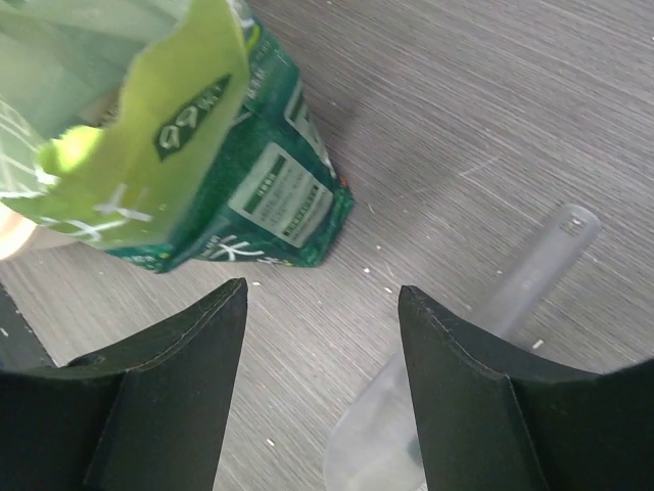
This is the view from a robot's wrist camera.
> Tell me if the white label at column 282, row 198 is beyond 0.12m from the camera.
yep
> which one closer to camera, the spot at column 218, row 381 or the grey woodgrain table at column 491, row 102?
spot at column 218, row 381
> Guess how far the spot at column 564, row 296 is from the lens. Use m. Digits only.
0.251
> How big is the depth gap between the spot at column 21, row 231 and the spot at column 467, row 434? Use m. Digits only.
0.237
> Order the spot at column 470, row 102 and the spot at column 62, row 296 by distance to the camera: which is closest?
spot at column 470, row 102
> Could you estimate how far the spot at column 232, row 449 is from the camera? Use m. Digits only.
0.322
